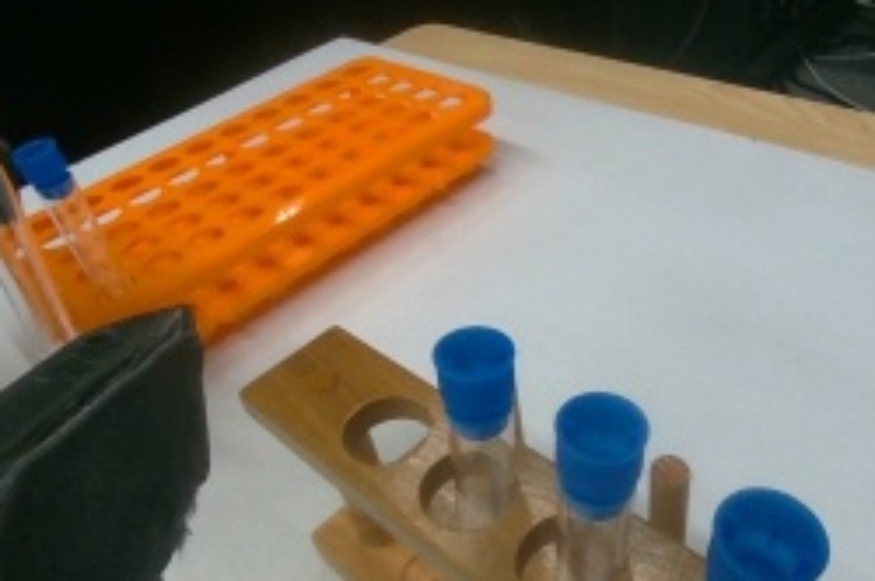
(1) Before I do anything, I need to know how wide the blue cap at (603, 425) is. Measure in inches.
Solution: 0.5 inches
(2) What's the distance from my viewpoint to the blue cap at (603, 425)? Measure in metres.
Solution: 0.134 metres
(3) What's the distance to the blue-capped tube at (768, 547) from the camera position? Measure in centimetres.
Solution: 11.5 centimetres
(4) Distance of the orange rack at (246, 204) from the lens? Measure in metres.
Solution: 0.370 metres
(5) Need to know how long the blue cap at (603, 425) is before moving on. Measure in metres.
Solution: 0.021 metres
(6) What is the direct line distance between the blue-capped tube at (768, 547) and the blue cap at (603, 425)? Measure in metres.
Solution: 0.033 metres
